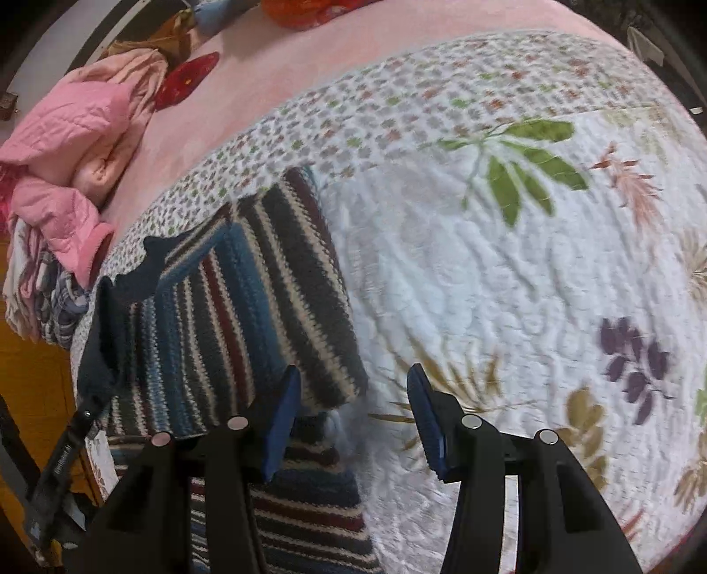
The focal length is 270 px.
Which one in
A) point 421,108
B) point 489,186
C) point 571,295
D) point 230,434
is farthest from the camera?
point 421,108

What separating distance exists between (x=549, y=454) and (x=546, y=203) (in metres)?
0.160

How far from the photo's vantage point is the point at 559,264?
0.136 metres

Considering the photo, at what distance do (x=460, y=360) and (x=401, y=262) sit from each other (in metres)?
0.073

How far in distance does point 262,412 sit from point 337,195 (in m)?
0.168

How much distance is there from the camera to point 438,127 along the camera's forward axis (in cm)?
17.7

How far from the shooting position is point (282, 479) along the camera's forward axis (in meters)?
0.175

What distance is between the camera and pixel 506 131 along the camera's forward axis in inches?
6.16

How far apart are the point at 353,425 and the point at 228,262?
0.163 meters

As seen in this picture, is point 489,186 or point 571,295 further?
point 489,186

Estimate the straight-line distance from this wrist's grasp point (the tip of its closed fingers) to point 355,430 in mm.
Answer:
67

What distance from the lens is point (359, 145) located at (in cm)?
20.0

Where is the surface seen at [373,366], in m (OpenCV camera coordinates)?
(0.013, 0.042, 0.171)

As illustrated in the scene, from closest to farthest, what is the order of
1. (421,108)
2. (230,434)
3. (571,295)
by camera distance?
1. (230,434)
2. (571,295)
3. (421,108)

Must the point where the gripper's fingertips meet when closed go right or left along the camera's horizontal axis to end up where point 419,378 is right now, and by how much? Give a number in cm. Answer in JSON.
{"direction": "right", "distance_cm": 2.6}

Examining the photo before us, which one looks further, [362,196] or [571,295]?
[362,196]

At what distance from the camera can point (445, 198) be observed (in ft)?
0.552

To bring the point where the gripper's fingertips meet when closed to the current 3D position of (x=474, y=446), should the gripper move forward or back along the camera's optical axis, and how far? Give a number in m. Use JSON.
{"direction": "back", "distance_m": 0.065}

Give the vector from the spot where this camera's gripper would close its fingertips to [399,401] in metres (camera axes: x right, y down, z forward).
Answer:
(0.028, 0.027, 0.033)

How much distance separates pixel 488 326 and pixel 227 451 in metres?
0.148

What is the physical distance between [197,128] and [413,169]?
1.277 ft

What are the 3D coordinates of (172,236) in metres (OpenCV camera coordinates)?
(-0.227, -0.081, 0.279)

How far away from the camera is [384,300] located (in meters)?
0.174

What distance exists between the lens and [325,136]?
0.704 ft

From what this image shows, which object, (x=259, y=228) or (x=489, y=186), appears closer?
(x=489, y=186)

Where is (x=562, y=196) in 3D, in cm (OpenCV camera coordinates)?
(14.6, -7.3, 13.8)

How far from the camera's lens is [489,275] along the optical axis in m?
0.152
